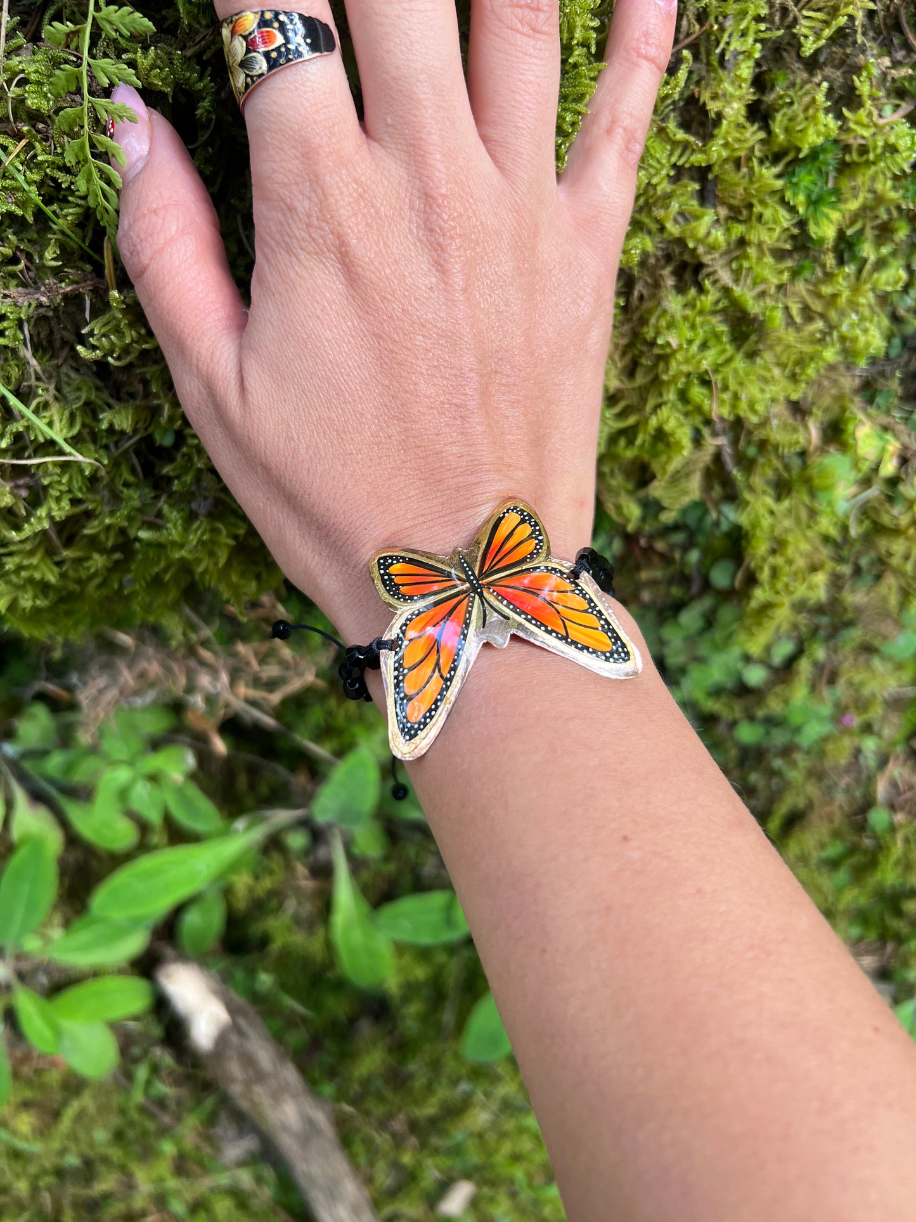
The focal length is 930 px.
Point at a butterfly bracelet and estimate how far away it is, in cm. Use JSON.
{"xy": [480, 617], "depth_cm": 18.2}
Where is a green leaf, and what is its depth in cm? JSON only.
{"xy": [167, 877], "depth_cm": 27.0}
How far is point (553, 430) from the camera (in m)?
0.216
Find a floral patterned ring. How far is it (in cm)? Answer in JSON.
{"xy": [270, 44], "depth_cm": 18.0}
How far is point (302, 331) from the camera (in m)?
0.197
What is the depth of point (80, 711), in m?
0.290
